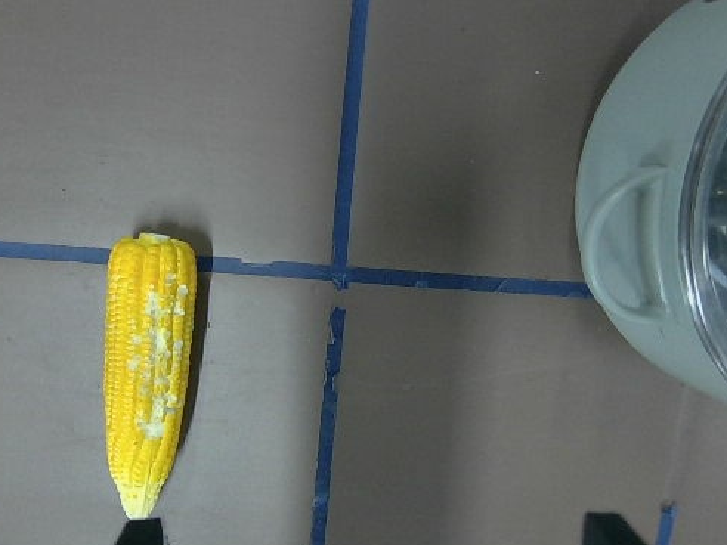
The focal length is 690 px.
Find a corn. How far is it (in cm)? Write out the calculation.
Location: (151, 269)
Edge pixels: (105, 374), (186, 378)
Span in the image = sqrt((186 - 105)^2 + (378 - 374)^2) = 81 px
Actual span ≈ 4.7 cm
Depth = focal length * actual span / span in the image = 690 * 4.7 / 81 = 40.0 cm
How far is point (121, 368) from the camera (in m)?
0.397
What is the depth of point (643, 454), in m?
0.461
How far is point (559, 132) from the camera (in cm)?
42.0
